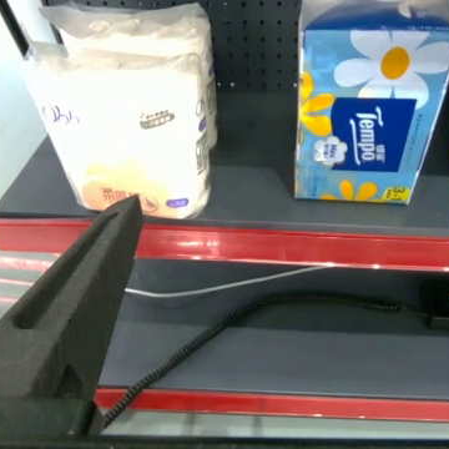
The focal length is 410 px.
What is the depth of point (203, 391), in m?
0.736
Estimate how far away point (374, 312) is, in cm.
83.0
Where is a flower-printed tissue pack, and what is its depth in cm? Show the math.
Position in the image: (379, 44)
Opposite edges: (300, 98), (442, 102)
Apparent size = √((442 − 300)² + (102 − 98)²) = 142 px
Real size ≈ 13.2 cm
Depth = focal length × real size ÷ apparent size = 410 × 13.2 ÷ 142 = 38.1 cm
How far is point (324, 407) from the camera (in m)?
0.724
